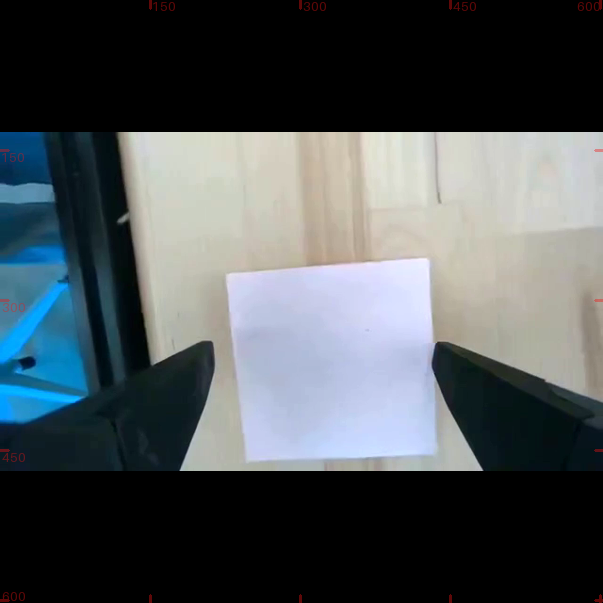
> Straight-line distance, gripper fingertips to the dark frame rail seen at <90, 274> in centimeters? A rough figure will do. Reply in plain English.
10 cm, roughly.
